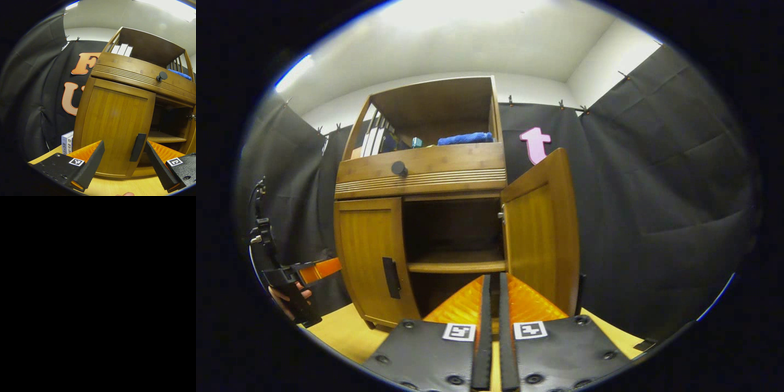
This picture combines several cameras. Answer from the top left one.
Not the pixel distance, the real one: how far is the surface at <99, 104> from the surface at <153, 151>? Answer in inches.

9.5

Is the surface at <153, 151> or is the surface at <81, 126> the farther one from the camera?

surface at <81, 126>

I'm checking: the surface at <99, 104> further than 20 inches from the camera? Yes or no?

no

Distance of the surface at <109, 34> from camera < 31 inches? Yes or no?

no

Taking 5 inches as the threshold, is the surface at <148, 66> beyond it from the camera? Yes or no?

yes

From where the camera is, is the surface at <134, 99> the more distant one compared to the surface at <176, 115>? Yes or no?

no

